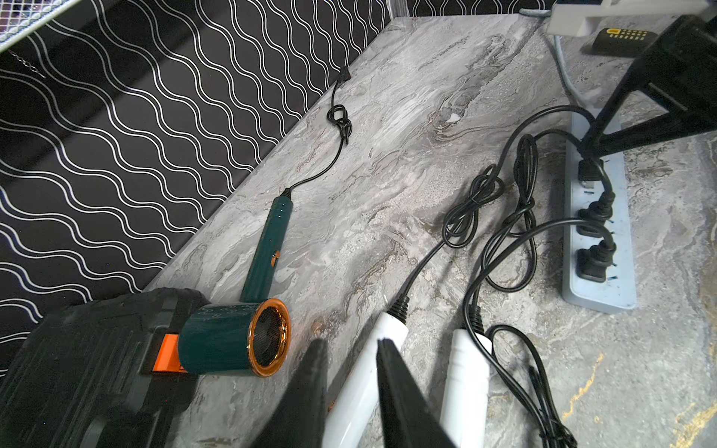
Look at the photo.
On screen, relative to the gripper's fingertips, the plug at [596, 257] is higher.
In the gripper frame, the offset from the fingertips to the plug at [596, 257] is 0.21 m right, 0.04 m down and 0.11 m forward.
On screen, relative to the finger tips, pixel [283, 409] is lower.
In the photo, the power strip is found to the right of the gripper.
